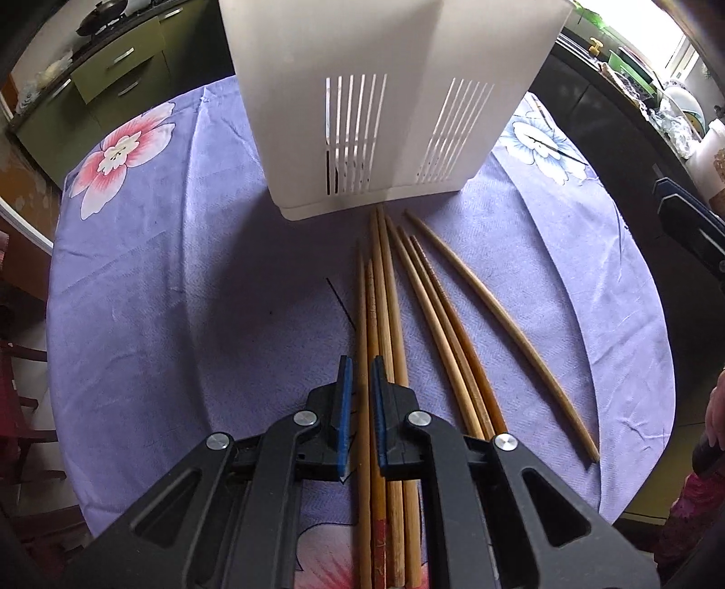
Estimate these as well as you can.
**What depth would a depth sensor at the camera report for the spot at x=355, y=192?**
It's 15.5 centimetres away.

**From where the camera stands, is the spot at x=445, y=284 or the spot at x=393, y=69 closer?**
The spot at x=393, y=69 is the nearer one.

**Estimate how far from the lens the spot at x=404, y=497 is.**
12.1 centimetres or so.

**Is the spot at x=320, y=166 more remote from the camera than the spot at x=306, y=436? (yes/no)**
Yes

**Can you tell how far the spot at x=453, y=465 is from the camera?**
Roughly 5.9 centimetres from the viewpoint.

